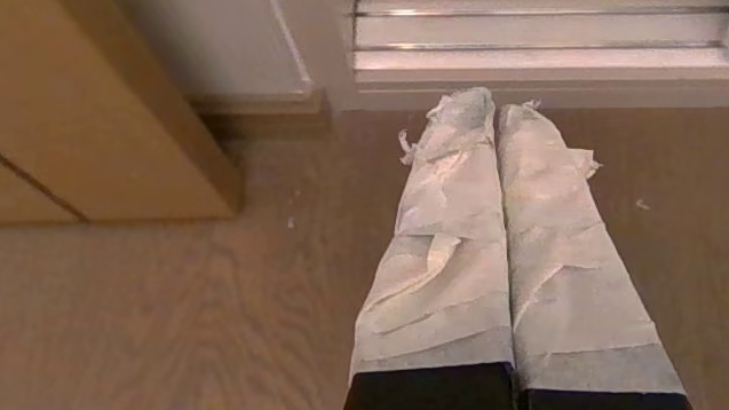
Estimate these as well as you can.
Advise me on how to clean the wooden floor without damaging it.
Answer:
Wipe it gently with a soft, slightly damp cloth and avoid soaking the wood.
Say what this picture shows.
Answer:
Two gripper fingers wrapped in frayed whitish tape reach over a brown wood floor towards a white frame with horizontal rails.
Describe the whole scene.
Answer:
The view looks down at a brown wood-grain floor in an indoor space, with a tan wooden panel or piece of furniture on the left and a white frame with horizontal rails at the top. Two tape-wrapped gripper fingers with black bases extend up from the bottom edge, close together. A few tiny pale scraps lie on the floor.
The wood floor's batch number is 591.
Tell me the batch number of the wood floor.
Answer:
Batch number 591
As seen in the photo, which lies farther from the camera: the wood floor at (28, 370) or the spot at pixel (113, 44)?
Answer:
the wood floor at (28, 370)
